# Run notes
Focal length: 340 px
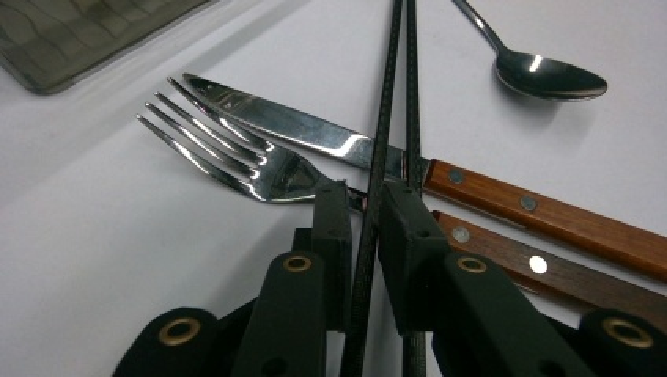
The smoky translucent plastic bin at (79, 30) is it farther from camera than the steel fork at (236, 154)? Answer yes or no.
Yes.
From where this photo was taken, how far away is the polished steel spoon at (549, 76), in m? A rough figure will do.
0.15
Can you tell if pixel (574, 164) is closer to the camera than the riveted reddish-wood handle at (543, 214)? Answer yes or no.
No.
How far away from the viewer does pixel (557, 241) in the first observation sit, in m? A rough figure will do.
0.13
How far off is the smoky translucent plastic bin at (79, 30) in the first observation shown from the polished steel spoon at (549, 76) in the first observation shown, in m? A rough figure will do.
0.21
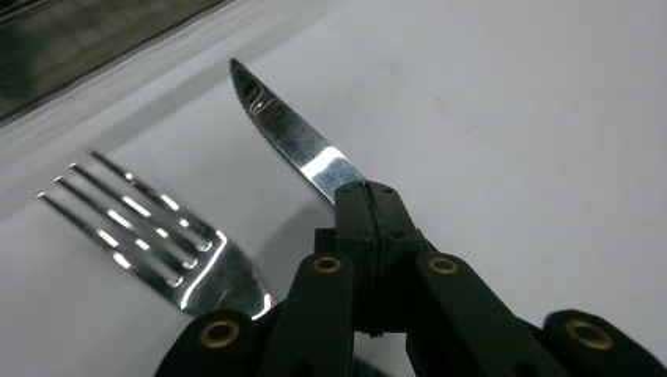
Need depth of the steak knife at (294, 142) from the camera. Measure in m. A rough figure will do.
0.11
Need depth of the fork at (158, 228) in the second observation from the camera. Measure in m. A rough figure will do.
0.11
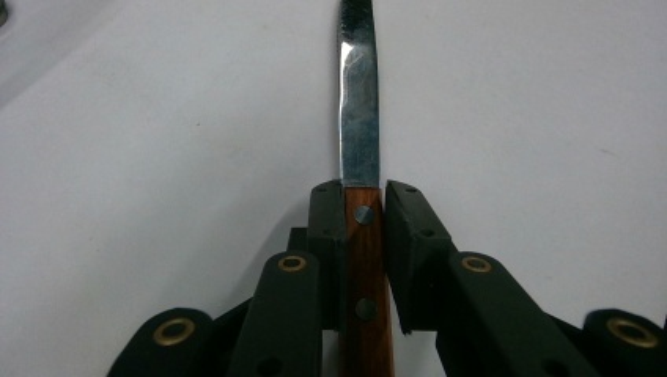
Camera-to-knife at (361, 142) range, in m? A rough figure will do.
0.10
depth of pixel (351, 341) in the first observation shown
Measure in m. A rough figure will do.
0.08
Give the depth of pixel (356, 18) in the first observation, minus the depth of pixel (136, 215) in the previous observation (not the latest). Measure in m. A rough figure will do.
0.07
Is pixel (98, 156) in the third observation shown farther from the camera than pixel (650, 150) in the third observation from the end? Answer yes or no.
No.
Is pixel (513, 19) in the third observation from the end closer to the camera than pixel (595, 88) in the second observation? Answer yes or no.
No.
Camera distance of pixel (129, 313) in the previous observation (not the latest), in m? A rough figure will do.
0.10
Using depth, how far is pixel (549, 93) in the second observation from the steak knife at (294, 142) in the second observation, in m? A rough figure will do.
0.11
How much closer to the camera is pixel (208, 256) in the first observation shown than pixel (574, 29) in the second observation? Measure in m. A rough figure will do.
0.05
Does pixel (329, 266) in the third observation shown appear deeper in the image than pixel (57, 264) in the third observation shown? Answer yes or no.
No.
